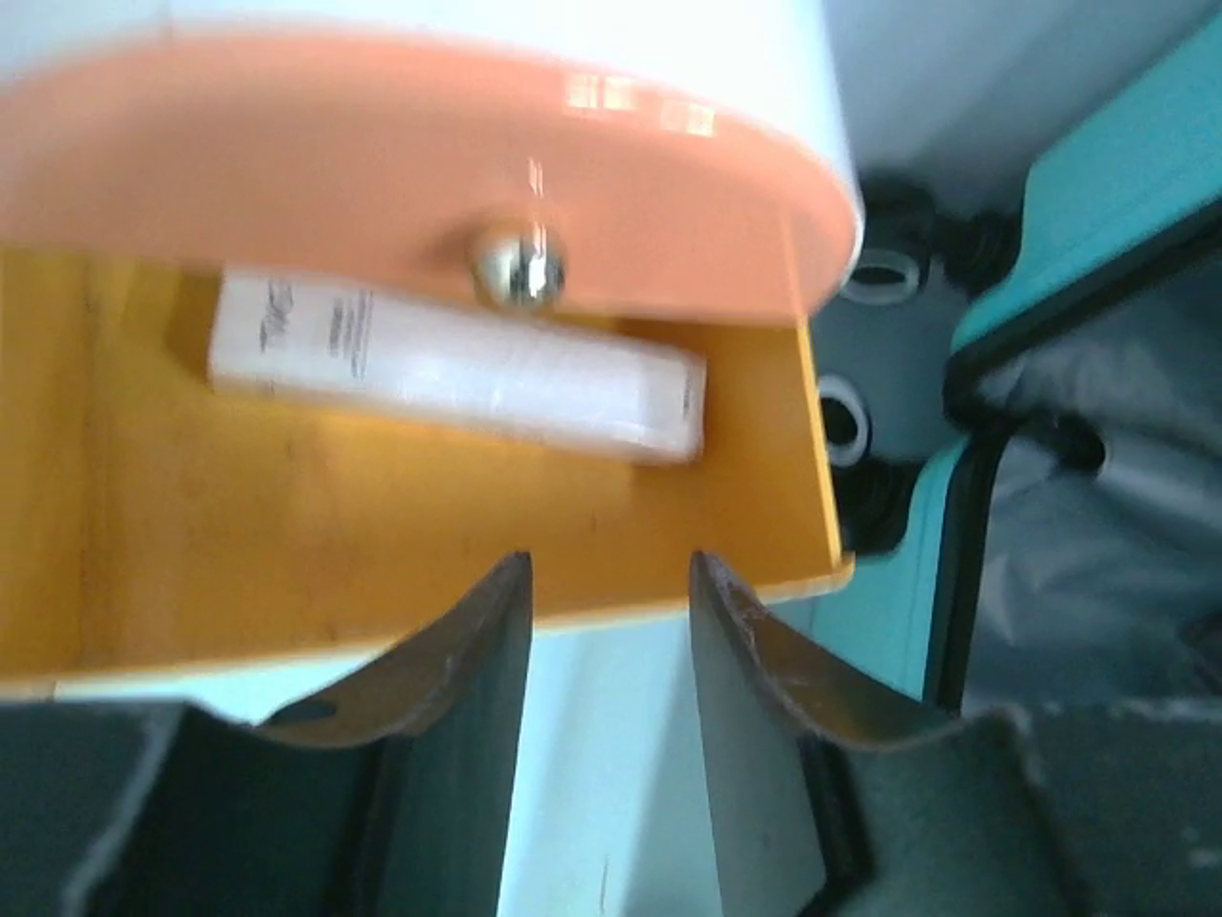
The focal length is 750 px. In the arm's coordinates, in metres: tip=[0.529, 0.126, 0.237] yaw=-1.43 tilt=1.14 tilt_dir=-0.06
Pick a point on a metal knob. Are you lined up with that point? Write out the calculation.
Metal knob: pixel (520, 262)
Going straight down, the gripper lands at: (480, 582)
Error right in the picture: about -0.019 m (measured in the arm's xy plane; from this camera angle, the point appears right of the landing spot)
Error up in the picture: about 0.059 m
Picture right, in the arm's axes = (cos(yaw), sin(yaw)) = (cos(-1.43), sin(-1.43)) = (0.140, -0.990)
Picture up, in the arm's axes = (-sin(yaw), cos(yaw)) = (0.990, 0.140)
Move = error right * picture right + error up * picture up = -0.019 * (0.140, -0.990) + 0.059 * (0.990, 0.140) = (0.056, 0.027) m
New position = tip + move = (0.529, 0.126) + (0.056, 0.027) = (0.585, 0.153) m
Length of the move = sqrt(0.056^2 + 0.027^2) = 0.062 m
Lined up (within 0.02 m)? 0.062 >= 0.02, so no
